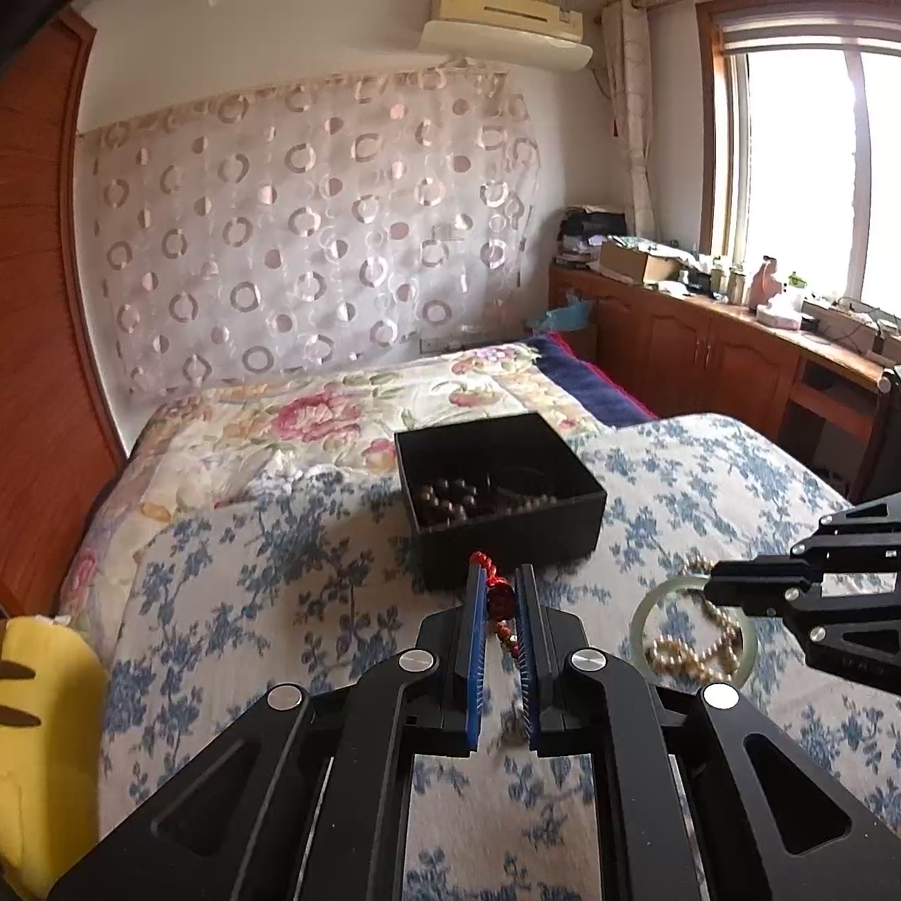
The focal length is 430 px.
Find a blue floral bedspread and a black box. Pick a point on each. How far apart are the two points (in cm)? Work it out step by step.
Blue floral bedspread: pixel (292, 586), depth ≈ 27.6 cm
Black box: pixel (561, 530), depth ≈ 28.3 cm
Gap across the image ≈ 19.8 cm
Depth gap = 28.3 − 27.6 = 0.7 cm
Straight-line distance = √(gap across the image² + depth gap²) = √(19.8² + 0.7²) = 19.8 cm
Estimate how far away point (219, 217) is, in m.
1.364
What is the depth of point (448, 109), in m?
1.508
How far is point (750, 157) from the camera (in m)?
1.352
